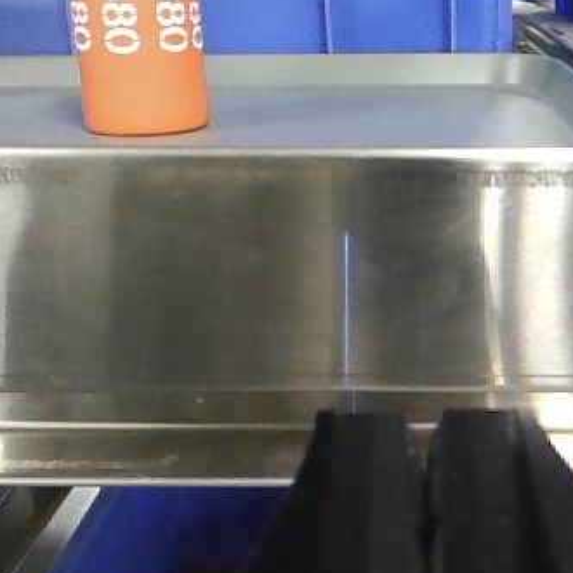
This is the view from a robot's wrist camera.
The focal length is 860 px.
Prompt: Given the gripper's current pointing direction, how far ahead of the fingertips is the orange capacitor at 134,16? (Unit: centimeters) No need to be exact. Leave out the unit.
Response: 21

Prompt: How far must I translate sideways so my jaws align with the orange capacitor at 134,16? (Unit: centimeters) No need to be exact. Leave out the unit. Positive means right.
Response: -10

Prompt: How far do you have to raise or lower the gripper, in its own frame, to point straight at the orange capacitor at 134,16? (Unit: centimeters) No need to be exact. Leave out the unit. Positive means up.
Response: 3

